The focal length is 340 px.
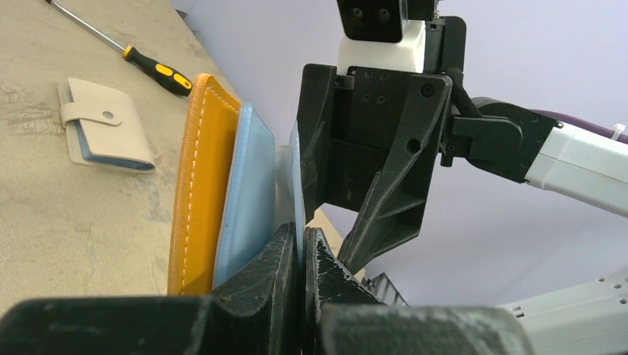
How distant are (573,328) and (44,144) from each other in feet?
1.70

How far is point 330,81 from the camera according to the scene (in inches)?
8.58

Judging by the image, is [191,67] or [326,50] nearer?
[191,67]

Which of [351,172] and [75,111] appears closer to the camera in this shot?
[351,172]

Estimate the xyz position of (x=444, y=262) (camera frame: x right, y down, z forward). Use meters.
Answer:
(0.257, 0.167, 0.655)

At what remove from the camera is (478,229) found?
62.1 centimetres

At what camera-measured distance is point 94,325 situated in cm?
3.2

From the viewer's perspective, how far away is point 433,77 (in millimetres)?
191

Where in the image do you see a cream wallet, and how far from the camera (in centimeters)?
(103, 125), 33.9 centimeters

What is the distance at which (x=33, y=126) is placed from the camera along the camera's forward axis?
30.6cm

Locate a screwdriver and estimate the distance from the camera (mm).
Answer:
(134, 54), 471 mm

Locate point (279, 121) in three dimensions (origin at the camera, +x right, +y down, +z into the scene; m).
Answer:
(-0.074, -0.121, 0.728)

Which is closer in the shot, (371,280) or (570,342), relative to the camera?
(570,342)

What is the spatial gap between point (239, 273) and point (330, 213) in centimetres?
59.4

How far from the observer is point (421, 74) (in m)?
0.20

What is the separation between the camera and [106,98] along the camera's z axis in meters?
0.36

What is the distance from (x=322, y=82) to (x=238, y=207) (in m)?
0.14

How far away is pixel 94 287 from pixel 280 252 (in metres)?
0.23

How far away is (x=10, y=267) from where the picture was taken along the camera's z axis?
231mm
